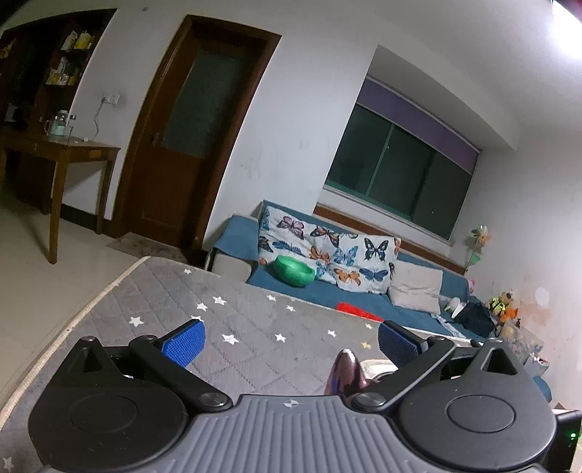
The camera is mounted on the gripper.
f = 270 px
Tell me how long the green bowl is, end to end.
My estimate is 0.27 m.
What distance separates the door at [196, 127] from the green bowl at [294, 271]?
Close to 1.59 m.
